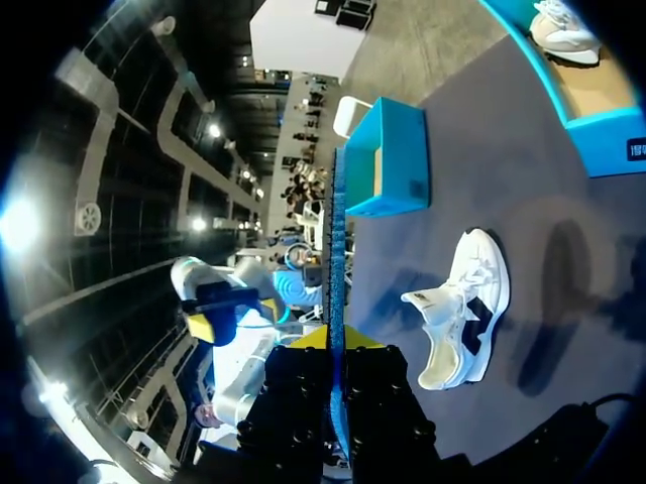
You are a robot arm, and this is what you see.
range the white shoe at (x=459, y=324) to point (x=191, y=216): 6.8 m
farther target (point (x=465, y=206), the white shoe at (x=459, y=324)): point (x=465, y=206)
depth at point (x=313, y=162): 6.4 m
